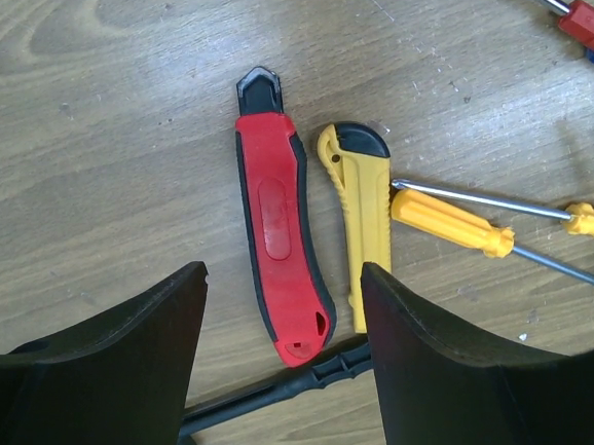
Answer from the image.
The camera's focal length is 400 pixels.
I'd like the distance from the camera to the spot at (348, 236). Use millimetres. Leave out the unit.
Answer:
206
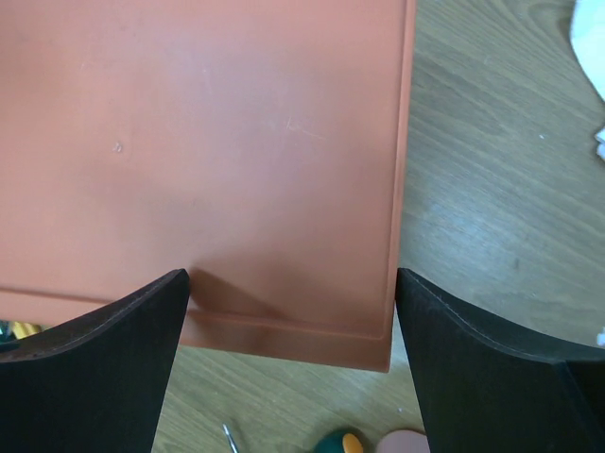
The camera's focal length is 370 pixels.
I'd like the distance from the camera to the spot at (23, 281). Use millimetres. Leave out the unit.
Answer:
165
